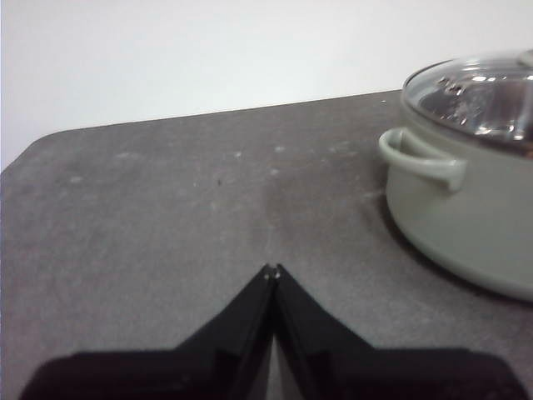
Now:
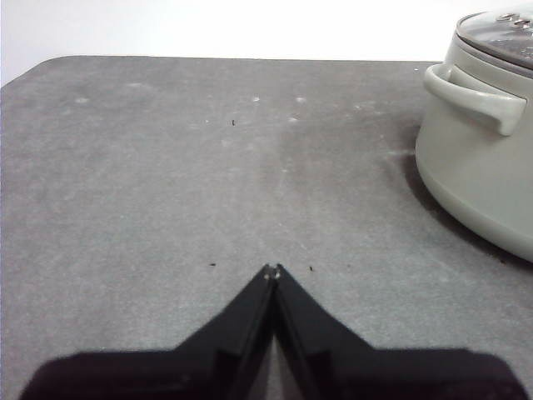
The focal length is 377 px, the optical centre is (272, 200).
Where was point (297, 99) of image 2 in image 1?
[276, 149]
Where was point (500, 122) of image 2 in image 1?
[447, 182]
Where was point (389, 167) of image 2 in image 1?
[366, 210]
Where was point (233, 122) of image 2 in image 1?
[219, 182]
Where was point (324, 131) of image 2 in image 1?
[304, 180]
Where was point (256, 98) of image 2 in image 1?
[238, 153]
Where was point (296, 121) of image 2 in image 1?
[277, 172]
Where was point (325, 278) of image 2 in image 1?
hidden
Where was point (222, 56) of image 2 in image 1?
[202, 112]
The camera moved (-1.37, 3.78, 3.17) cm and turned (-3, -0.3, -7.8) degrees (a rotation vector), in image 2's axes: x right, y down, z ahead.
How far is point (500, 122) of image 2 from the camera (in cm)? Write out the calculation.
Match in image 1: (447, 182)
Lens distortion: small
With the camera's turn undone = (447, 182) rotated by (3, 0.3, 7.8) degrees = (452, 186)
Parallax in y = 186 - 122 = 64 px
Pixels from centre = 186 - 200 = -14 px
Depth = (focal length · move down - pixels from centre · move ahead) / parallax = (377 · 3.78 - (-14) · 3.17) / 64 = (1425.06 - (-44.38)) / 64 = 1469.44 / 64 = 23.0 cm
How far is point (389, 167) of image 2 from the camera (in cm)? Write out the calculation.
Match in image 1: (366, 210)
Lens distortion: small
With the camera's turn undone = (366, 210) rotated by (3, 0.3, 7.8) degrees = (367, 203)
Parallax in y = 203 - 167 = 36 px
Pixels from centre = 203 - 200 = 3 px
Depth = (focal length · move down - pixels from centre · move ahead) / parallax = (377 · 3.78 - 3 · 3.17) / 36 = (1425.06 - 9.51) / 36 = 1415.55 / 36 = 39.3 cm
